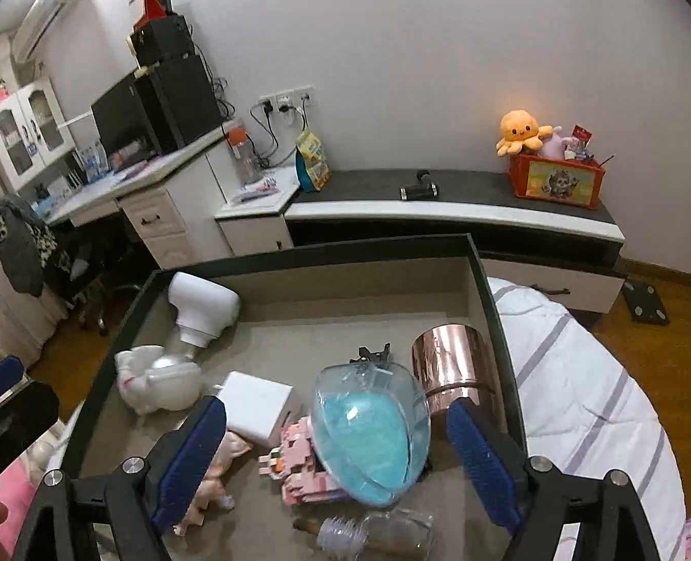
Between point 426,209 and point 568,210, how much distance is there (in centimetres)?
49.7

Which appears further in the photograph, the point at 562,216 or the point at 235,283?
the point at 562,216

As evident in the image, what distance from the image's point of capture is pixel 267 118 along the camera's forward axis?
1192 mm

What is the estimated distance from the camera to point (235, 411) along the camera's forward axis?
6.87 inches

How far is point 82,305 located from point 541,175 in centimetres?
277.3

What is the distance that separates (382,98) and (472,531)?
124.1 cm

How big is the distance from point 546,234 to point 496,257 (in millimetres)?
183

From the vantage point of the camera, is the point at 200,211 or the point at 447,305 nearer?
the point at 447,305

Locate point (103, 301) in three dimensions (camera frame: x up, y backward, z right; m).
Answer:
(-0.084, -1.577, -1.533)

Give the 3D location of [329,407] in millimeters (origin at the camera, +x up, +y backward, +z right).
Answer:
(-58, -135, -7)

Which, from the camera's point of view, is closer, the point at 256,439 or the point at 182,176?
the point at 256,439

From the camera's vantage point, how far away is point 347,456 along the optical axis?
0.120 meters

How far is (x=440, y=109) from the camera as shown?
101.1 cm

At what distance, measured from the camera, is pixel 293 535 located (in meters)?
0.131

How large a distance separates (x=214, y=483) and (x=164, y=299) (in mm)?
187

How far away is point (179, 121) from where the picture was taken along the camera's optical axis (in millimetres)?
970

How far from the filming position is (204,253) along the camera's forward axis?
1.120 m

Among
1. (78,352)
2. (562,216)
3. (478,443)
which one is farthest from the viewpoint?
(78,352)

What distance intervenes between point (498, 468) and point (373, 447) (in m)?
0.066

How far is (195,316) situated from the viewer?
0.744 ft

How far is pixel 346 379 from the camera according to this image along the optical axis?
145mm

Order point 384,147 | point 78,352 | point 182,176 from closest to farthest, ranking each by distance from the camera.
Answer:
point 182,176, point 384,147, point 78,352

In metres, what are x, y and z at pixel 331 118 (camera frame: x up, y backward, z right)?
(0.655, -1.152, -0.050)
